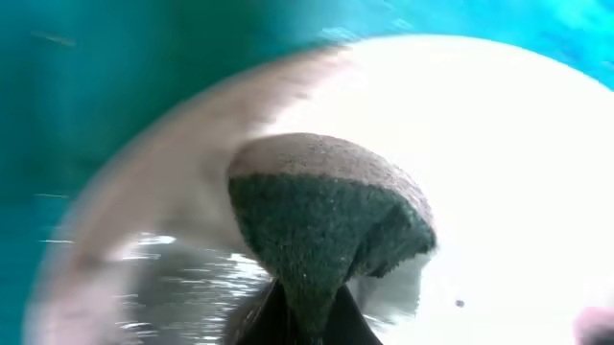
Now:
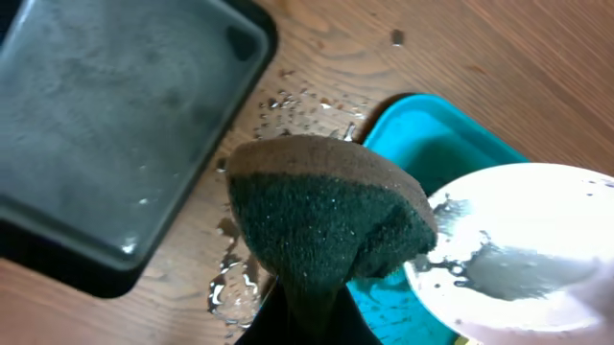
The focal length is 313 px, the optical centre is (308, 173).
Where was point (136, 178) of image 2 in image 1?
out of view
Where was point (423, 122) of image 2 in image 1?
out of view
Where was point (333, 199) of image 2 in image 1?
moved
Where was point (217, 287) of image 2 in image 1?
out of view
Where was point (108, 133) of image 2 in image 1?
out of view
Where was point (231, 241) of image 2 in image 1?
out of view
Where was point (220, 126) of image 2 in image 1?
out of view
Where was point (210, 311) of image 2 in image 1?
out of view
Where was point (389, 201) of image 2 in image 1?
on the gripper
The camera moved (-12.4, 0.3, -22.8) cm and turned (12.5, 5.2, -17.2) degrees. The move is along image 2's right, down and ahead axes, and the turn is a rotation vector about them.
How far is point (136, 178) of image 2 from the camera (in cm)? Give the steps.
Same point in image 1: out of view, so can't triangulate
Depth ≈ 27.4 cm
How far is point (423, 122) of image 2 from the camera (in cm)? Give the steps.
Same point in image 1: out of view, so can't triangulate
Depth ≈ 30.1 cm
